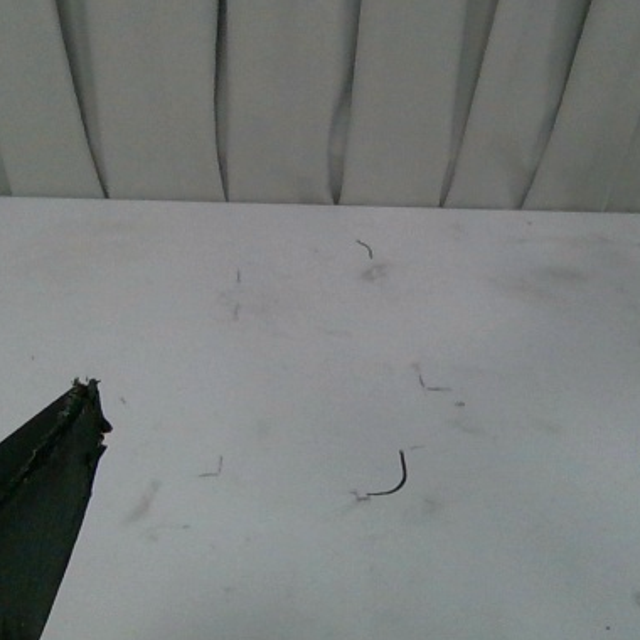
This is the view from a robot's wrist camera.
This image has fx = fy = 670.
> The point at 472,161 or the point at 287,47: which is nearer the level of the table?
The point at 472,161.
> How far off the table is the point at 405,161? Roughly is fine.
6 centimeters.
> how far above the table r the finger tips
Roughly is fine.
25 centimeters.
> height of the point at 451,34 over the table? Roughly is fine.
19 centimeters.
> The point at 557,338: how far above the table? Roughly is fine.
0 centimeters.
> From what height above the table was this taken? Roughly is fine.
32 centimeters.
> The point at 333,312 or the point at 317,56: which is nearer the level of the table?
The point at 333,312.
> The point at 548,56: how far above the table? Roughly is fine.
17 centimeters.
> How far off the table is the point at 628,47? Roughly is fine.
19 centimeters.
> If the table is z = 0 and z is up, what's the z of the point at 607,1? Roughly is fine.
22 centimeters.
